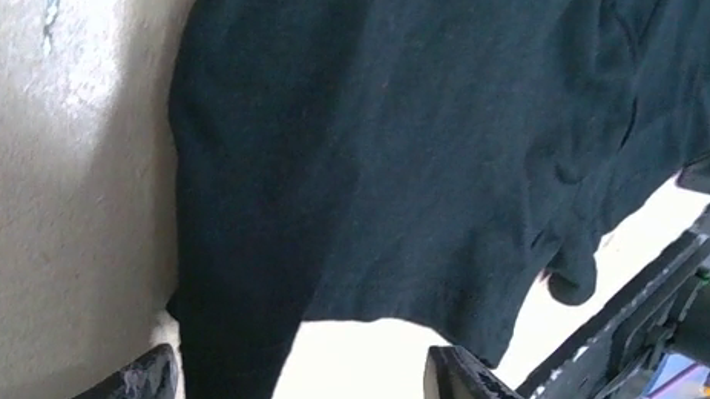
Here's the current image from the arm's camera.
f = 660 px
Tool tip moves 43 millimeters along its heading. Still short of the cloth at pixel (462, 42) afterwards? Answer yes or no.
Yes
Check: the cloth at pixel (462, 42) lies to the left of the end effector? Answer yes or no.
No
